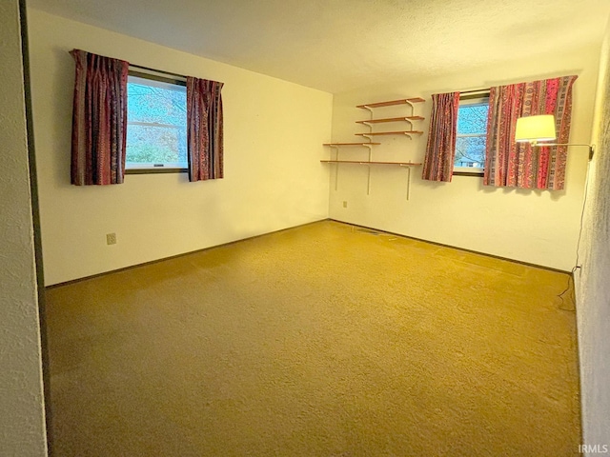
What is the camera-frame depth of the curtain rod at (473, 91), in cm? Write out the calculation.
Edges: (459, 93), (489, 91)
Physical size parallel to the image plane ≈ 36.7 cm
Apparent size = √((489 - 459)² + (93 - 91)²) = 30 px
Focal length ≈ 320 px
Distance = focal length × physical size / apparent size = 320 × 36.7 / 30 = 391.5 cm
